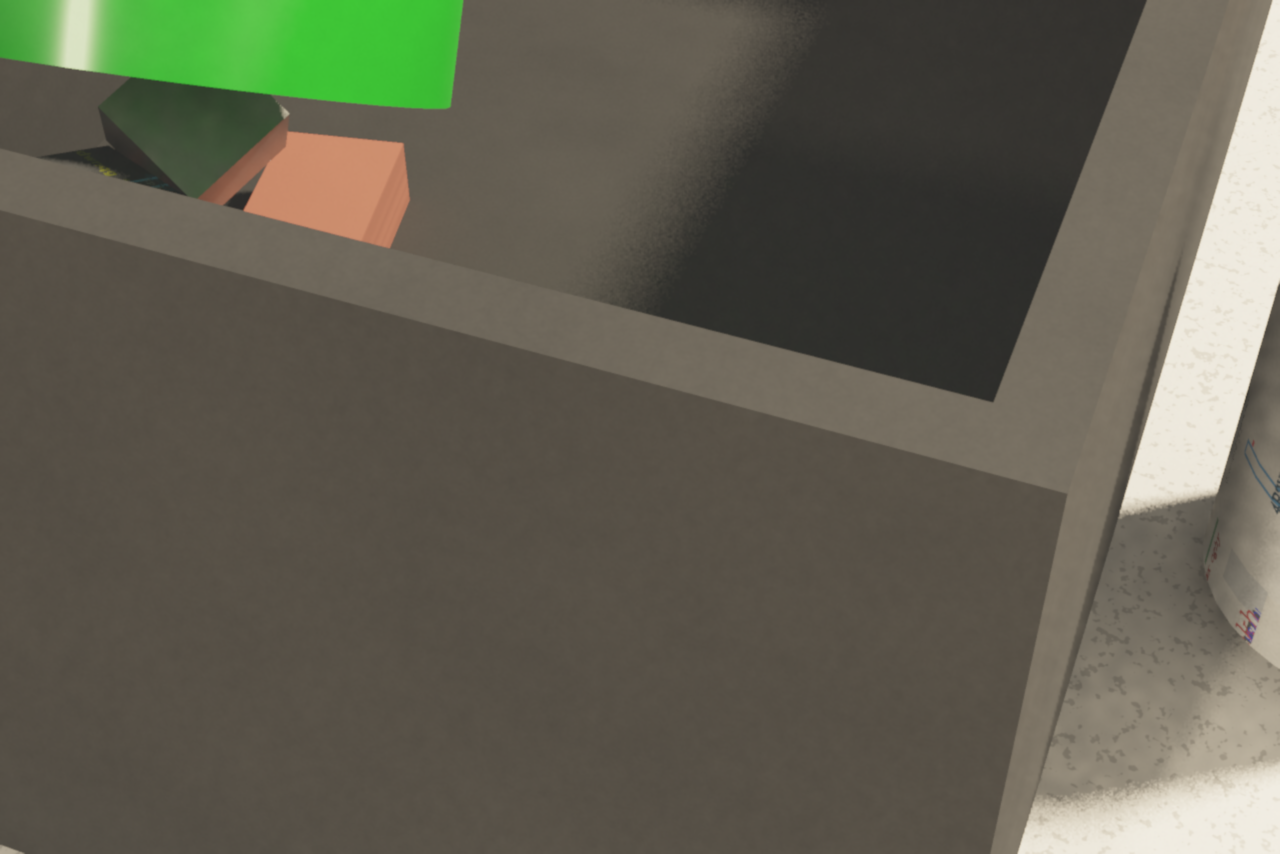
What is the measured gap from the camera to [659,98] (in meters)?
0.552

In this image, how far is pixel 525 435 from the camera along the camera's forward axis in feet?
0.789

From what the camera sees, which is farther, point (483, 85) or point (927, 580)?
point (483, 85)

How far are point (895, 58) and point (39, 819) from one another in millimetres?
326

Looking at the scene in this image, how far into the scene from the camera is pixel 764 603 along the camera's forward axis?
245mm

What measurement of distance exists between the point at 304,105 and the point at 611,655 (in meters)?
0.324

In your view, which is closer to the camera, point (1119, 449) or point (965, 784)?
point (965, 784)

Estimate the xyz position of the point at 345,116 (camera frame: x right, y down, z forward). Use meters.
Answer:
(-0.082, -0.087, 0.547)

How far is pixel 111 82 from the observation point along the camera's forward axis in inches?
21.11

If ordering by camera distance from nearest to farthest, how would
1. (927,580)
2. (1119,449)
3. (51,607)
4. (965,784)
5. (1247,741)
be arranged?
(927,580)
(965,784)
(51,607)
(1119,449)
(1247,741)

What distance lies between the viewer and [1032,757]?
31.9 cm

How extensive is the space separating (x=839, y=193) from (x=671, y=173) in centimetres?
4.5

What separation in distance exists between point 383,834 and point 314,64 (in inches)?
5.42

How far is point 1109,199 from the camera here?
0.819ft

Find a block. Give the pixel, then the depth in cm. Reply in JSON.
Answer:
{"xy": [195, 134], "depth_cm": 45.2}

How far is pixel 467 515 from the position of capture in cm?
25.6

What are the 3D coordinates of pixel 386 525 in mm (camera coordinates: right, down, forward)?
(-34, 13, 264)

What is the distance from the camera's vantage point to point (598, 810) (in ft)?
0.957
